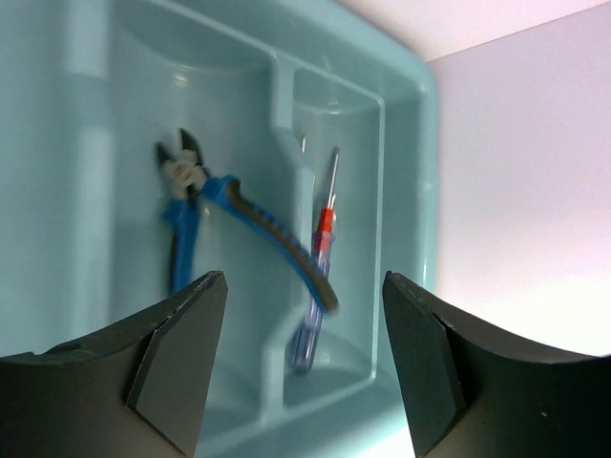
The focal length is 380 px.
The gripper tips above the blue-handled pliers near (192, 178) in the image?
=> No.
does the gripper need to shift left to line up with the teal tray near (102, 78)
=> yes
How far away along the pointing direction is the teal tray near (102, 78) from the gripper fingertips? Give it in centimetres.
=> I'd say 8.7 cm.
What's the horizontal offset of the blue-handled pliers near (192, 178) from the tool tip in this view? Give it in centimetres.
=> Maybe 7.0 cm left.
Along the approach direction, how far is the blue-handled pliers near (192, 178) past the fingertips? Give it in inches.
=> Looks like 3.8 in.
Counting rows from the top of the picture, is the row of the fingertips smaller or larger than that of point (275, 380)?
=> The row number is smaller for the fingertips.
